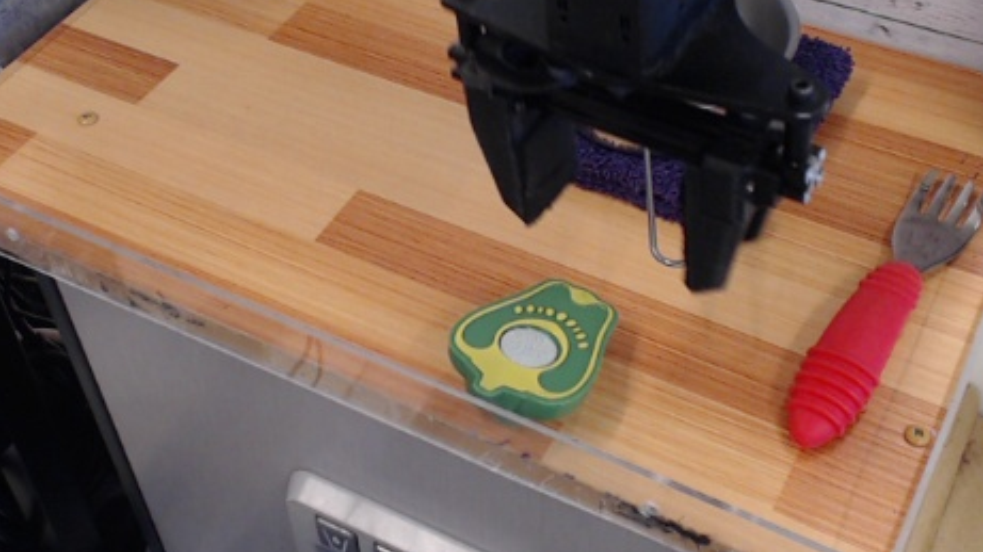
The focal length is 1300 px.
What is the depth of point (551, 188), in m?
0.363
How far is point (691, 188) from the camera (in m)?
0.305
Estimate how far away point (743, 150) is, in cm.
29.6
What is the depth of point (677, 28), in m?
0.296
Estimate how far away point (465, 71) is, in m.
0.327
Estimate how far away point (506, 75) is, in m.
0.327
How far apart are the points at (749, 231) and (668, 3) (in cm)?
7.8
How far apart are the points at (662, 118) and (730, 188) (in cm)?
2.6
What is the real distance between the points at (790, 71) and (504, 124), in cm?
7.6
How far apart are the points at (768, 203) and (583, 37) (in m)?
0.070
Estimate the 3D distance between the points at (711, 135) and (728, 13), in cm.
3.0
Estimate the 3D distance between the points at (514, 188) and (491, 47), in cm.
4.1
